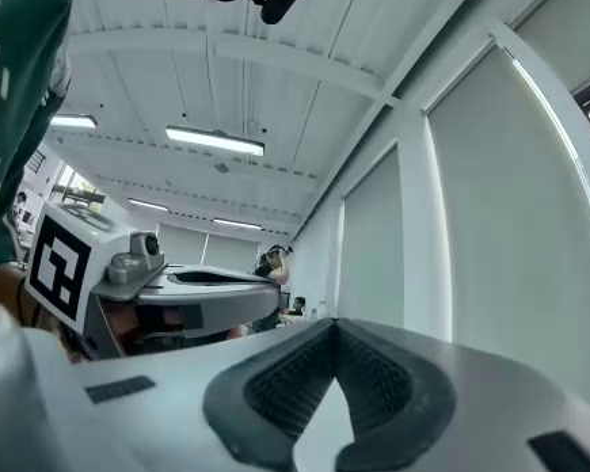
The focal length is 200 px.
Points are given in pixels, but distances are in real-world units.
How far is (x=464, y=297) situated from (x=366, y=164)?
150.0cm

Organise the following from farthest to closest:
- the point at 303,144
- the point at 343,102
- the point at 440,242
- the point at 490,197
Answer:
the point at 303,144 → the point at 343,102 → the point at 440,242 → the point at 490,197

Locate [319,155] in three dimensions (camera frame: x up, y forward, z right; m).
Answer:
(0.933, 2.249, 0.261)

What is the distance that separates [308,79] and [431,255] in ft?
5.065

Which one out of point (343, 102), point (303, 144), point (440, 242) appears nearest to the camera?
point (440, 242)

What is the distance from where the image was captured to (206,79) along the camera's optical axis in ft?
4.808

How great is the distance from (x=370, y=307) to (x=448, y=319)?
79.4cm

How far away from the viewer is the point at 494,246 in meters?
0.628

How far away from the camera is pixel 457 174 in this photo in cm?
85.7

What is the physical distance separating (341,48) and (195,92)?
1.364m

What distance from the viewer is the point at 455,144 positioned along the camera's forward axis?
0.871 meters

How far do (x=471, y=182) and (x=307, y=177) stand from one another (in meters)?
2.179

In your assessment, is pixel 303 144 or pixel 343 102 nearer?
pixel 343 102

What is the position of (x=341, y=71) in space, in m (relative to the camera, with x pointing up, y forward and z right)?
(1.150, 1.141, 0.272)

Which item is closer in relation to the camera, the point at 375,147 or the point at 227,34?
the point at 227,34

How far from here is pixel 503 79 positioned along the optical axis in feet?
1.620

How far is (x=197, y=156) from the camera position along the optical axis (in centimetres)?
256.7

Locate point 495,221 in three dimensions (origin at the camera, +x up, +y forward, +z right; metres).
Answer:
(0.039, 0.625, 0.860)

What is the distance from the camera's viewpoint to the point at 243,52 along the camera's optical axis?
3.501 feet

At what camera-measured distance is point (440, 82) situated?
860 mm

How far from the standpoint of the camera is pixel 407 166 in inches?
44.94

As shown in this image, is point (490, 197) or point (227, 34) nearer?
point (490, 197)

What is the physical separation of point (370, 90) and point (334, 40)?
0.435m
